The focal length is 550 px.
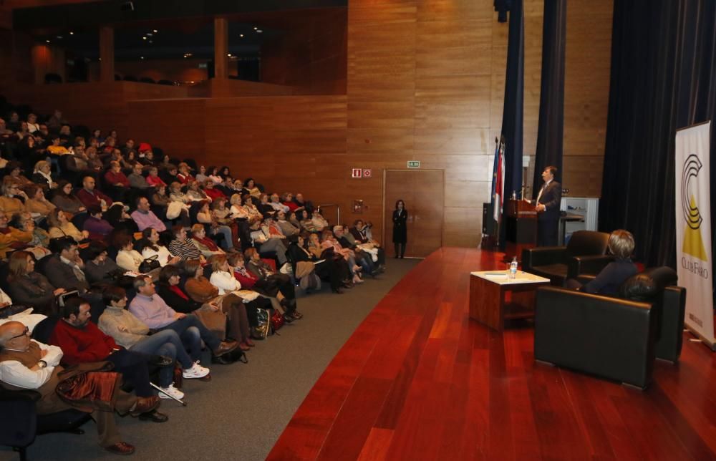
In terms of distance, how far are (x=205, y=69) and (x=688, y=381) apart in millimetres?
18811

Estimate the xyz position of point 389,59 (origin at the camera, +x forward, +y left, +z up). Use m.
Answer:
(11.02, -0.62, 3.41)

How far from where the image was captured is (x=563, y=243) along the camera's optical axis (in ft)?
28.2

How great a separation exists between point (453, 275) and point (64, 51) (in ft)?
52.0

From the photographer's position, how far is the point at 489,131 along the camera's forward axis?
34.9 feet

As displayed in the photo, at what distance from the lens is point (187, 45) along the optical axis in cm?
1750

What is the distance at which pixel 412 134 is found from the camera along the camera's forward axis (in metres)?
11.0

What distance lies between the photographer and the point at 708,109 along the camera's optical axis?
5207mm

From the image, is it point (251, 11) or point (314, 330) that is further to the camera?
point (251, 11)

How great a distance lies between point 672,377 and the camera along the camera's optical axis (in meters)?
3.51

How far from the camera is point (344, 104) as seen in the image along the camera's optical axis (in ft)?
37.1

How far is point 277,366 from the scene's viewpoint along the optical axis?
4539mm

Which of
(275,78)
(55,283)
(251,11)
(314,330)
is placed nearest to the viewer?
(55,283)

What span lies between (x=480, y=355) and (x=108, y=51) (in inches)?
520

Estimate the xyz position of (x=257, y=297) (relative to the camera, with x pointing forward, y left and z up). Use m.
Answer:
(5.34, 0.97, -0.65)

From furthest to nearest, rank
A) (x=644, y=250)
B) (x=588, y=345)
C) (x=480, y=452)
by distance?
(x=644, y=250) > (x=588, y=345) > (x=480, y=452)

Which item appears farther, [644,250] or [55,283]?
[644,250]

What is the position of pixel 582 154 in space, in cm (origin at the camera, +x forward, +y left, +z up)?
(1016, -414, 141)

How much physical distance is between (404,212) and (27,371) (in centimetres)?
865

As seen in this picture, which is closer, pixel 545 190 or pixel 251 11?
pixel 545 190

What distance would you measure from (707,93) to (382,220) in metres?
6.76

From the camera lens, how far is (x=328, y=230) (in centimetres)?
867

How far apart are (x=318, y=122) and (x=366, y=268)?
13.0 feet
